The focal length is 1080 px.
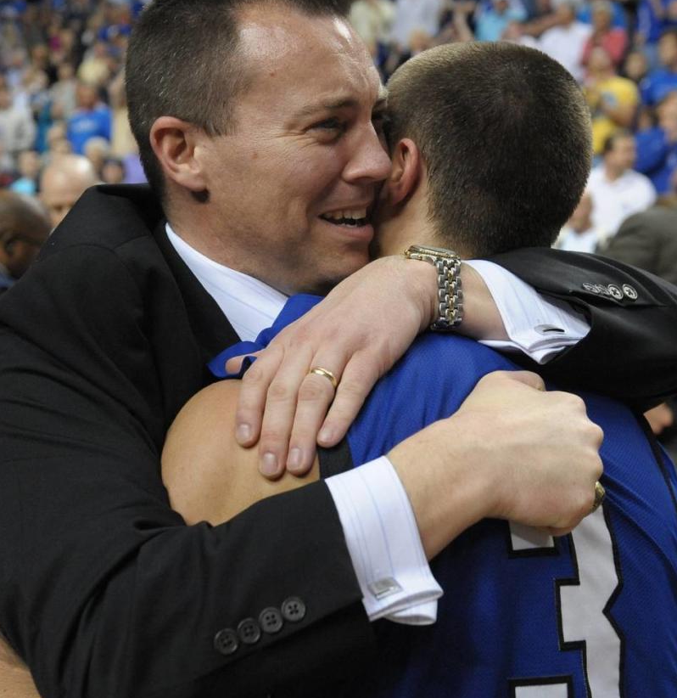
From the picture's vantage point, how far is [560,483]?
114 centimetres

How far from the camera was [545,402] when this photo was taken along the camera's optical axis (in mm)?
1208

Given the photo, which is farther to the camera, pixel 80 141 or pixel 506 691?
pixel 80 141

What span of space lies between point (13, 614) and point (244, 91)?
2.73 feet

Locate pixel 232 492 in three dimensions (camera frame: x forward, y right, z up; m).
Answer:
(1.17, -0.11, -0.15)

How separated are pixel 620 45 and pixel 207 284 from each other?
888 cm

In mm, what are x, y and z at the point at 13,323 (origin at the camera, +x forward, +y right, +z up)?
(1305, -394, 31)

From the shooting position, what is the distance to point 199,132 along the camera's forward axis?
1.64 metres

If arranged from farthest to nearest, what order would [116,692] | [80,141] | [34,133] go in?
[34,133]
[80,141]
[116,692]

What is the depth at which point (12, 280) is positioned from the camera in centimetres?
384

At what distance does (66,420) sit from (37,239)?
118 inches

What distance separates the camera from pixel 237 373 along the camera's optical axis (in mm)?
1317

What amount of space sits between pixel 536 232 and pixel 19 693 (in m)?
0.92

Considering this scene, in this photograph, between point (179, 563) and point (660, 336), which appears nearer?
point (179, 563)

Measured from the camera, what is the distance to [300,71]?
5.17ft

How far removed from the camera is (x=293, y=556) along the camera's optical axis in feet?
3.44

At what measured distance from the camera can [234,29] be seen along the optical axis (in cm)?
161

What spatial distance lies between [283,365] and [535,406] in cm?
28

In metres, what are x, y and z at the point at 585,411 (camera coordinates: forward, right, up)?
(1.27, 0.29, -0.07)

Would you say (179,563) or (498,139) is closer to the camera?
(179,563)

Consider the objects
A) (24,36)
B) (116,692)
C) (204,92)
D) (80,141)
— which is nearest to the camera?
(116,692)

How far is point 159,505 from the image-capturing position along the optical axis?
1.13 meters

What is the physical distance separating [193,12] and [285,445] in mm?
821
